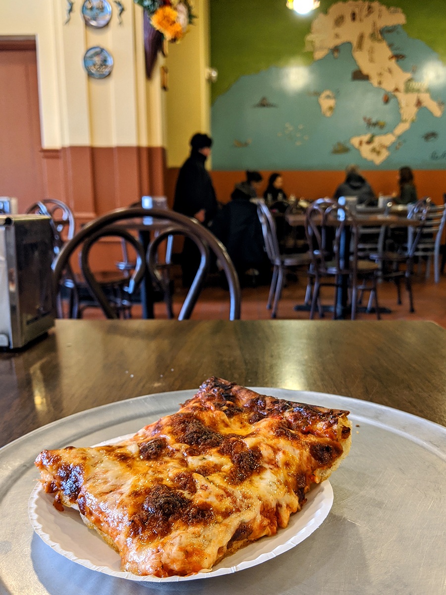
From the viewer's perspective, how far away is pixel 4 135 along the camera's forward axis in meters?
5.18

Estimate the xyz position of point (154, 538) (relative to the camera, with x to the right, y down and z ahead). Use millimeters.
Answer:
(-42, 150, 306)

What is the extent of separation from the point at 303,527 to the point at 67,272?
10.6ft

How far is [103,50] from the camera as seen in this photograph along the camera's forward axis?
4559 mm

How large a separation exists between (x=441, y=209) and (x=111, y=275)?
4.39 meters

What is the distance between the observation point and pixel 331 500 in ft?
1.19

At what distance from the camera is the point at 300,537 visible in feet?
1.06

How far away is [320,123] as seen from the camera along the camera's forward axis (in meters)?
7.73

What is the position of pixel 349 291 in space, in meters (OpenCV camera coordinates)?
(1.43, -0.06, 5.54)

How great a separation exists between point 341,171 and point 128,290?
5.82 metres

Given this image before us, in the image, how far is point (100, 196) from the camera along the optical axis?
488 centimetres

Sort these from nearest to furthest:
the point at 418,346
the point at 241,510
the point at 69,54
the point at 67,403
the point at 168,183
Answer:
the point at 241,510 < the point at 67,403 < the point at 418,346 < the point at 69,54 < the point at 168,183

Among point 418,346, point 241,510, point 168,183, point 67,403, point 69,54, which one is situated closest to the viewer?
point 241,510

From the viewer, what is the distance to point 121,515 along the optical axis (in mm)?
322

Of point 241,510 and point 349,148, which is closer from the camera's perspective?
point 241,510

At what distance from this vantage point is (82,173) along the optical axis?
4781 millimetres

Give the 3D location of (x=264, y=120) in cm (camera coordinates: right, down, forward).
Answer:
(66, -278, 772)

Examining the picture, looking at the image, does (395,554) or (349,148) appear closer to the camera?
(395,554)

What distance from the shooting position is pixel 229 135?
7762 millimetres

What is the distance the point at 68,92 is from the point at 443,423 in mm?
4882

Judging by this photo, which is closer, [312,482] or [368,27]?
[312,482]

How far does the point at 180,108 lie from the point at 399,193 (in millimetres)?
3549

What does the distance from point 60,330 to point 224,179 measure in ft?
23.1
